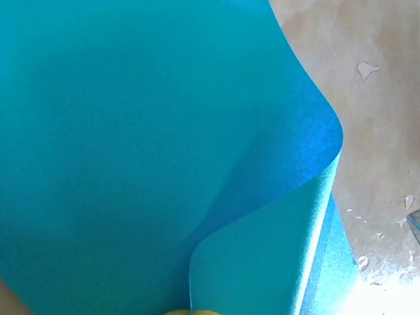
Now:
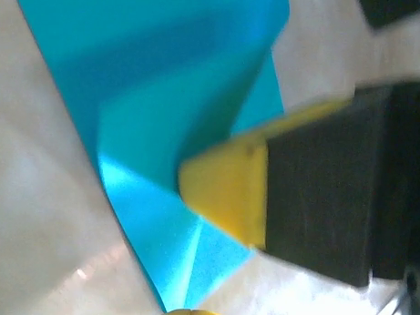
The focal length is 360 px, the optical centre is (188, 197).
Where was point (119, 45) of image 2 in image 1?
[145, 261]
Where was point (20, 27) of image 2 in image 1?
[14, 311]
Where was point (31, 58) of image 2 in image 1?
out of view
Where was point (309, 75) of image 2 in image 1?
[365, 166]
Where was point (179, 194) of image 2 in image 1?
out of view
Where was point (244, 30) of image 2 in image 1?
[290, 157]
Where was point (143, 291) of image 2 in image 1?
out of view
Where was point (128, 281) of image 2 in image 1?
out of view
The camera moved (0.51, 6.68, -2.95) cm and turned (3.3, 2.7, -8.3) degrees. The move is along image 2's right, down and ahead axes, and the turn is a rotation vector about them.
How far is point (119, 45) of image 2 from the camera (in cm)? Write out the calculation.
In image 1: (145, 261)
Lens distortion: small
Corrected for the turn = (145, 261) rotated by (-3.3, -2.7, 8.3) degrees = (117, 275)
Shift in y = 275 − 45 = 230 px
Pixels from centre = 275 − 197 = 78 px
Depth = (focal length × move down − pixels from centre × move ahead) / shift = (360 × 6.68 − 78 × (-2.95)) / 230 = (2404.8 − (-230.1)) / 230 = 2634.9 / 230 = 11.5 cm
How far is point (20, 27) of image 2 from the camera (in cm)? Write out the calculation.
In image 1: (14, 311)
Lens distortion: small
Corrected for the turn = (14, 311) rotated by (-3.3, -2.7, 8.3) degrees = (-28, 308)
Shift in y = 308 − 27 = 281 px
Pixels from centre = 308 − 197 = 111 px
Depth = (focal length × move down − pixels from centre × move ahead) / shift = (360 × 6.68 − 111 × (-2.95)) / 281 = (2404.8 − (-327.45)) / 281 = 2732.25 / 281 = 9.7 cm
